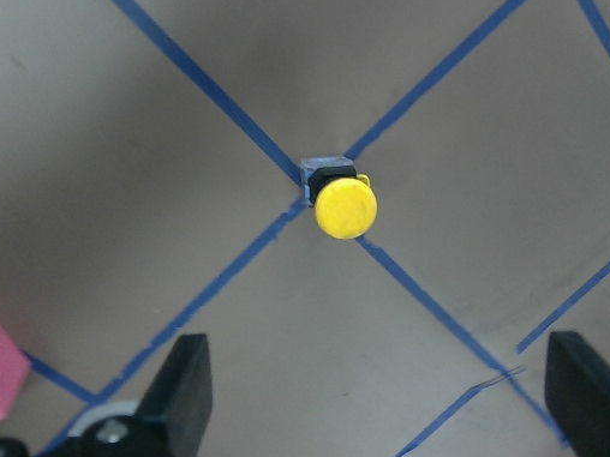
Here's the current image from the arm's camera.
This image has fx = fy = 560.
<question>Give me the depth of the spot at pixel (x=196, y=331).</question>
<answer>17.8 inches</answer>
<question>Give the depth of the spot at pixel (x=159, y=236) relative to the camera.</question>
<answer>16.1 inches</answer>
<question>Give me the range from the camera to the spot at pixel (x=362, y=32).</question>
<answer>14.9 inches</answer>
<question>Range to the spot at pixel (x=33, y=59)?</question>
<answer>13.9 inches</answer>
